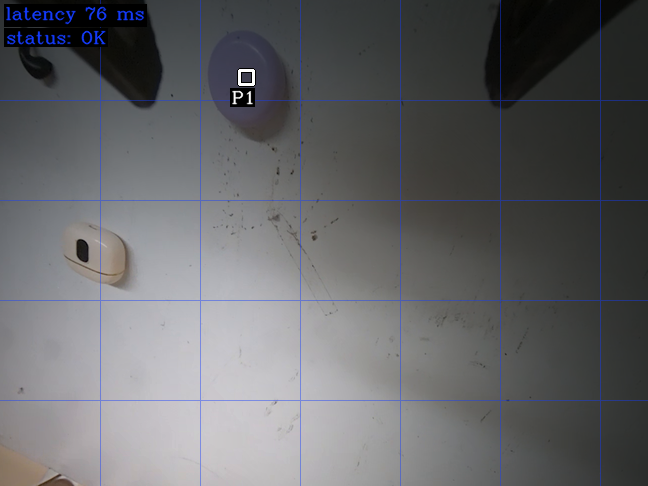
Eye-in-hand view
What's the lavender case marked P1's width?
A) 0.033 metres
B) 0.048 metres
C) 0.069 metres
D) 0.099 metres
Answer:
B) 0.048 metres
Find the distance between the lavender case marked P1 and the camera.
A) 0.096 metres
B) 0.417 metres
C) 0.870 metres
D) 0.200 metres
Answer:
D) 0.200 metres
